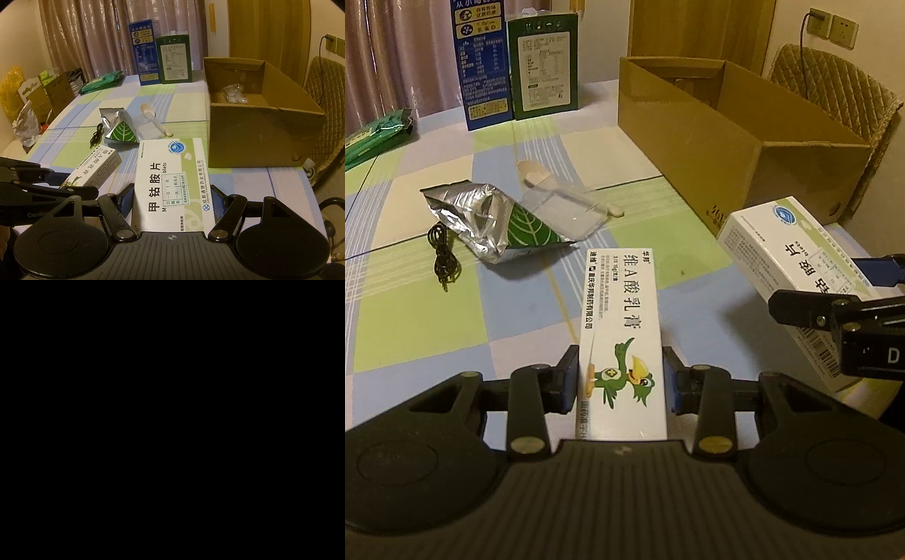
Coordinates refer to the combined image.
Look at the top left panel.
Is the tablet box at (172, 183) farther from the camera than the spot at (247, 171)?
No

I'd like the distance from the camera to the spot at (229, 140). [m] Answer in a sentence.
The camera sees the spot at (229, 140) at a depth of 0.244 meters.

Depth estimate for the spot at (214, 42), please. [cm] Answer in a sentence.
The spot at (214, 42) lies at roughly 94.1 centimeters from the camera.

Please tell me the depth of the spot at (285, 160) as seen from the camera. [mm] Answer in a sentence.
The z-distance from the camera to the spot at (285, 160) is 252 millimeters.

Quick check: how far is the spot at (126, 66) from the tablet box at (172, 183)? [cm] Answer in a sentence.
The straight-line distance between the spot at (126, 66) and the tablet box at (172, 183) is 164.6 centimeters.

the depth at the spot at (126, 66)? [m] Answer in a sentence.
The spot at (126, 66) appears at a camera distance of 1.451 meters.

